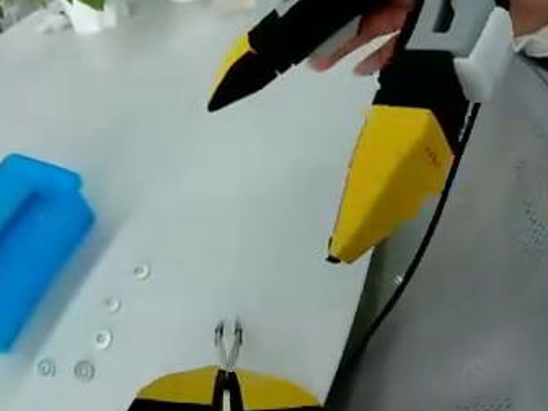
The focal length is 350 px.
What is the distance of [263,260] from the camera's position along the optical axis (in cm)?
26.6

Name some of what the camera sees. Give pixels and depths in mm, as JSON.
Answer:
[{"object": "tweezers", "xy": [227, 341], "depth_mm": 225}, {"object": "container", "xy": [7, 250], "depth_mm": 264}]

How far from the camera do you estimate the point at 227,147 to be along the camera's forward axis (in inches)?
13.63

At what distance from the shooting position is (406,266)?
263mm

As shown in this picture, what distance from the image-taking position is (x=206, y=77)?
435 mm

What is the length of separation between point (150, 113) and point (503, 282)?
40.9cm

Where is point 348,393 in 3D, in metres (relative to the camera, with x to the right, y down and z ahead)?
(0.054, 0.127, 0.207)

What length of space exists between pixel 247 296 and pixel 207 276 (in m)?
0.035

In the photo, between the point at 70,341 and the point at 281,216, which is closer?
the point at 70,341

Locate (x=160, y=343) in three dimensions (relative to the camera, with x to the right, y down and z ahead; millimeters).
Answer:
(-79, 100, 223)

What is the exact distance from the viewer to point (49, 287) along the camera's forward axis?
24.4cm

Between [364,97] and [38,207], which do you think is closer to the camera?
[38,207]

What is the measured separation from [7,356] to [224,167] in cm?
26.8

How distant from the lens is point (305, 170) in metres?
0.324

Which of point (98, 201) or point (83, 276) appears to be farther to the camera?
point (98, 201)

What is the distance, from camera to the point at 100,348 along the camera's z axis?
0.711 ft

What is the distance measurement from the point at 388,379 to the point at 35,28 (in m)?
1.064

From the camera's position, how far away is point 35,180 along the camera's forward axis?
0.951 feet
